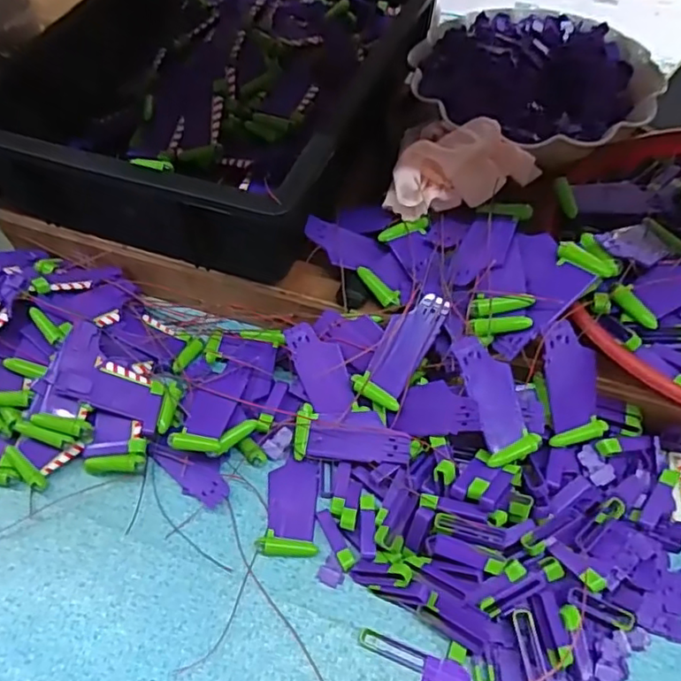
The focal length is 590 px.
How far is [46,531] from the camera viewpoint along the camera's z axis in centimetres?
41.4

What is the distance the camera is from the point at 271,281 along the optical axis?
19.21 inches

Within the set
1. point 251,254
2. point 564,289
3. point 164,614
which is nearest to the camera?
point 164,614

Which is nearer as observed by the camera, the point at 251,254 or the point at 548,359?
the point at 548,359

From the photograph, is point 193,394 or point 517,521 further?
point 193,394

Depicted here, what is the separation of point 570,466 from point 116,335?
0.364 m

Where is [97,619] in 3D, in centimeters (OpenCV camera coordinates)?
(-16.7, 19.1, 37.7)

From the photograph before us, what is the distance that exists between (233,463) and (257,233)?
0.180 meters

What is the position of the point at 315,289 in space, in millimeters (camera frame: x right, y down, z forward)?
(-21, -40, 481)

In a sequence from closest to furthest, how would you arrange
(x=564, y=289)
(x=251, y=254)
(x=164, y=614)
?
1. (x=164, y=614)
2. (x=564, y=289)
3. (x=251, y=254)

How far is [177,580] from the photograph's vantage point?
1.297 feet

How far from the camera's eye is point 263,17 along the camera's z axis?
0.632 m

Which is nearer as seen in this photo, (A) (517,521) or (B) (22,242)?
(A) (517,521)

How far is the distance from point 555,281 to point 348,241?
0.157 meters

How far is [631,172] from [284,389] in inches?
13.79

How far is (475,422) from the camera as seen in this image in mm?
399

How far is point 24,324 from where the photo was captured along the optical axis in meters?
0.461

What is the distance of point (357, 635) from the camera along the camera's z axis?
0.375 m

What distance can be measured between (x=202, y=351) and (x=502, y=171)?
28.4cm

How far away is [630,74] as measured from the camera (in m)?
0.590

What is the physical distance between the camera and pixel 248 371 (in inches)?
18.37

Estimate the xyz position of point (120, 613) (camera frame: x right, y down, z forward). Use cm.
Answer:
(-15.1, 18.8, 38.0)

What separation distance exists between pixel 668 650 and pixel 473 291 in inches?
10.56
